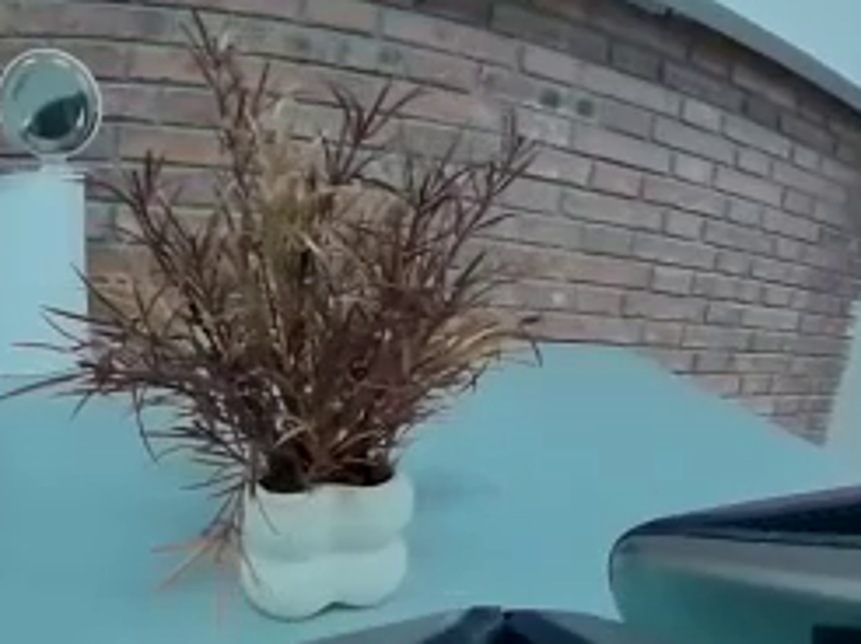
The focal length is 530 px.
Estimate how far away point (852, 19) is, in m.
0.909
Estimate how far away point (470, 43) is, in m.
0.780
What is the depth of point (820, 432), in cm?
145.6
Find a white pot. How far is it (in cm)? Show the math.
Position in the image: (334, 544)
Endpoints: (243, 558), (403, 539)
Size in pixels = sqrt((403 - 243)**2 + (558 - 539)**2) = 161 px
True size ~ 8.2 cm
Distance from the camera = focal length * true size / size in pixels = 530 * 8.2 / 161 = 27.0 cm
